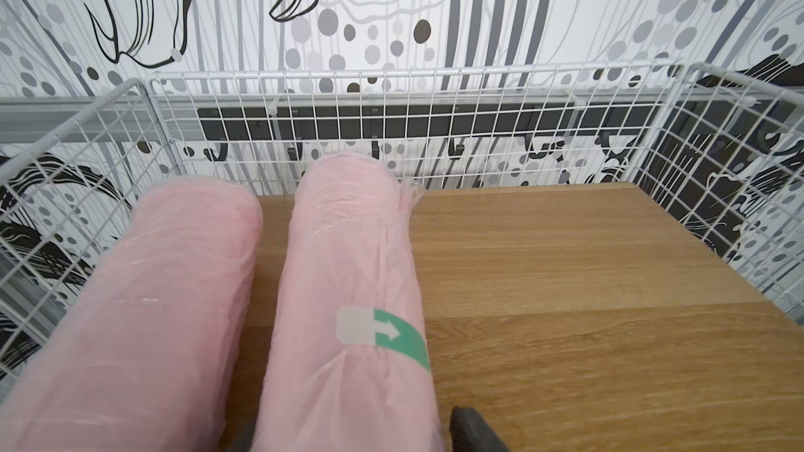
required lateral move for the pink roll at (x=98, y=442): left
